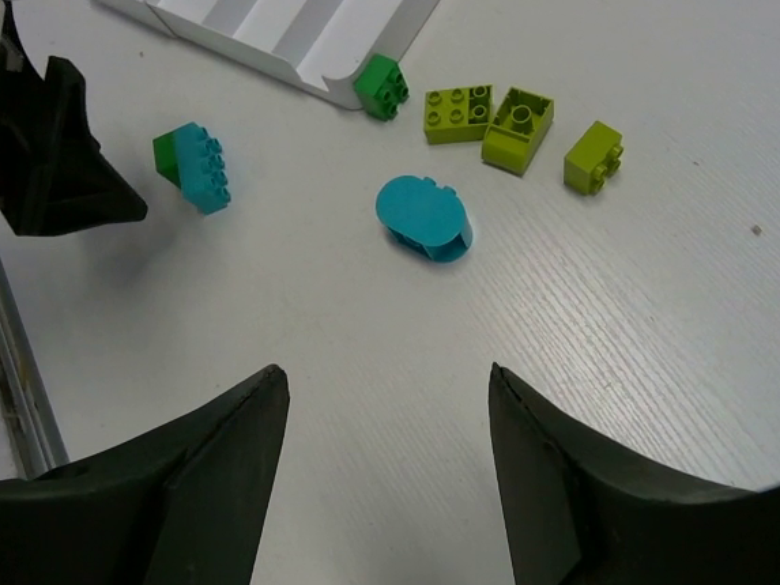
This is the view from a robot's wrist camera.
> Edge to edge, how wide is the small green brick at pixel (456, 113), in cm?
Roughly 4.7 centimeters.
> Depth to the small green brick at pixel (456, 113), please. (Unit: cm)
Approximately 36.9 centimeters.
